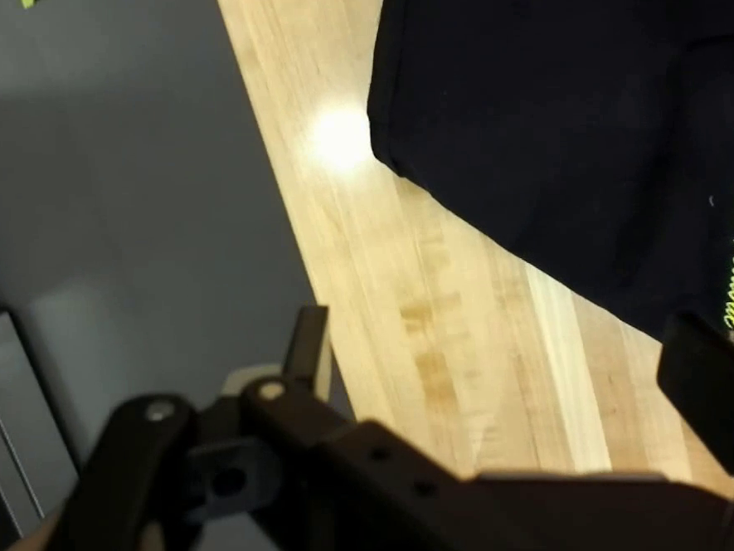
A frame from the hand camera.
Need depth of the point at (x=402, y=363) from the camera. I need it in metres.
Looking through the camera, the point at (x=402, y=363) is about 0.49 metres away.
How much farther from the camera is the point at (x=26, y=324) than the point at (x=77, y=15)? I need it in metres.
Compared with the point at (x=77, y=15), the point at (x=26, y=324) is farther from the lens by 0.52 metres.
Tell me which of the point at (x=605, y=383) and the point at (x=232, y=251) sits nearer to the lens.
Weighing the point at (x=605, y=383) against the point at (x=232, y=251) for camera distance, the nearer is the point at (x=605, y=383).
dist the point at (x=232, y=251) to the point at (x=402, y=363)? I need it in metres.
A string stretched from the point at (x=232, y=251) to the point at (x=402, y=363) would measure 1.25 metres.
